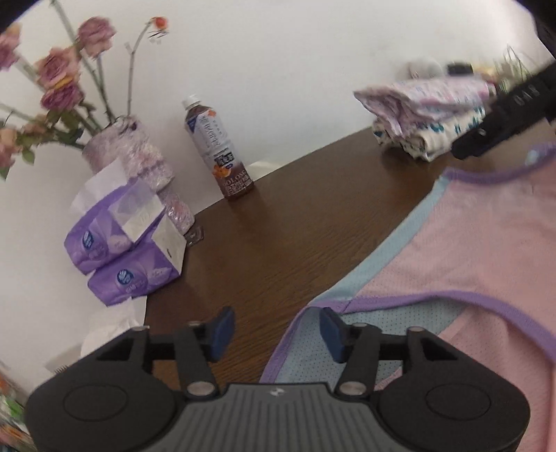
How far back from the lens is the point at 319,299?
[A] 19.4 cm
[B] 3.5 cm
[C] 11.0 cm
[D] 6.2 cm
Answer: [A]
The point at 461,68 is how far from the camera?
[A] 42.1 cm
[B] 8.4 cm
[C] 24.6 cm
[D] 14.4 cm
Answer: [A]
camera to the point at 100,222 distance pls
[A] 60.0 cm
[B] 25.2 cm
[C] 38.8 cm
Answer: [B]
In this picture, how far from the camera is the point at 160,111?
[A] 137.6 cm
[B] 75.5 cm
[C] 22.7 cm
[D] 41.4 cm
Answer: [D]
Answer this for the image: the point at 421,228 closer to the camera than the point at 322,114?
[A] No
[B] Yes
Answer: [B]
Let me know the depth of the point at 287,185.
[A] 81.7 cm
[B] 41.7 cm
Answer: [B]
